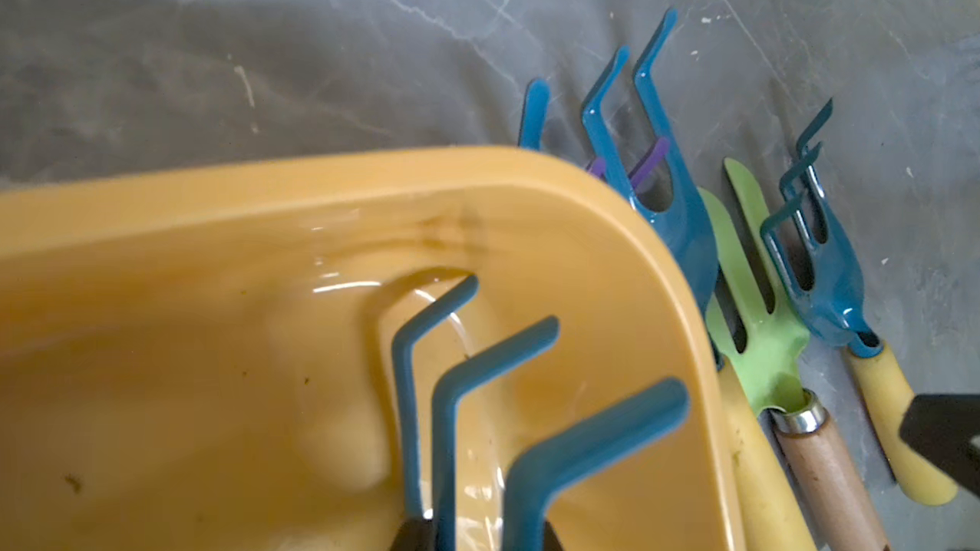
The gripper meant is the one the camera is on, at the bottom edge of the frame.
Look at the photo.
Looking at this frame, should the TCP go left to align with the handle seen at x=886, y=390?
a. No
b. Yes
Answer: a. No
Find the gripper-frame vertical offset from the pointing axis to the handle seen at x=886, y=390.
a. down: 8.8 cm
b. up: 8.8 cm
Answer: a. down: 8.8 cm
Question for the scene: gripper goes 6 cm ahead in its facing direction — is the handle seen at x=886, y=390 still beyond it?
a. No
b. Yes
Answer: b. Yes
